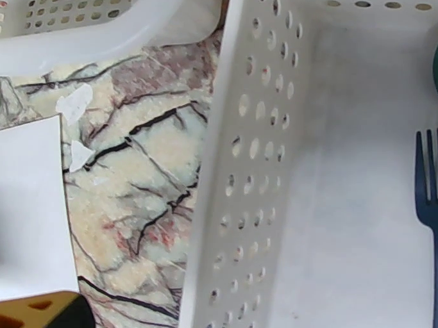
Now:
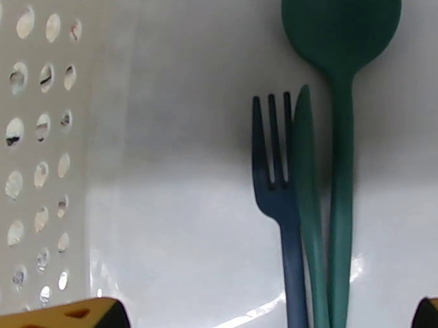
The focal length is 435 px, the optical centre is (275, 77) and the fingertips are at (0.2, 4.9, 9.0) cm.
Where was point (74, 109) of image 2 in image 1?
[286, 146]
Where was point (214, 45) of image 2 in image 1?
[387, 101]
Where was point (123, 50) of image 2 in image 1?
[321, 106]
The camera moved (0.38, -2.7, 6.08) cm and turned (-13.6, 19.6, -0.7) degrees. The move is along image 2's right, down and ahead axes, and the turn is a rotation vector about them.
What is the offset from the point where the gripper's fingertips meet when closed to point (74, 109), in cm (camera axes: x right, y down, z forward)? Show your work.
In image 1: (286, 146)
Lens distortion: small
Corrected for the turn = (286, 146) rotated by (13.6, -19.6, 0.7) degrees = (132, 41)
Disparity in y = 41 - 109 = -68 px
Pixels from centre = 41 - 77 = -36 px
Depth = (focal length × move down - pixels from centre × move ahead) / disparity = (435 × (-2.7) - (-36) × 6.08) / (-68) = (-1174.5 - (-218.88)) / (-68) = -955.62 / (-68) = 14.1 cm
Right of the camera ≈ -7.2 cm
Down from the camera ≈ 1.1 cm
From the fingertips = (right, down, depth) - fingertips = (-7.2, 1.1, 14.1) - (0.2, 4.9, 9.0) = (-7.4, -3.8, 5.1) cm
Between the fingers? no
